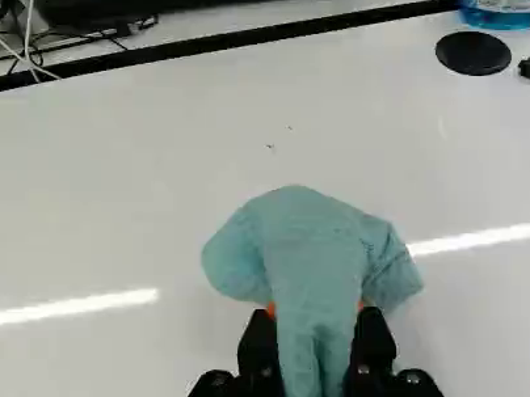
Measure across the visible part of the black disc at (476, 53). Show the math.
True size ~ 8.9 cm
Endpoints: (436, 53), (510, 53)
Size in pixels = 510 - 436 = 74 px
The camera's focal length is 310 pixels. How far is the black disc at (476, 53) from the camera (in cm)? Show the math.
Depth = focal length * true size / size in pixels = 310 * 8.9 / 74 = 37.3 cm
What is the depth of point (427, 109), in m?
0.341
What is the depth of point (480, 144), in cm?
31.3
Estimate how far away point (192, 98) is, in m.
0.369
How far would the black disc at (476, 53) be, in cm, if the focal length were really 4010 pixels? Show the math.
Depth = focal length * true size / size in pixels = 4010 * 8.9 / 74 = 482.3 cm
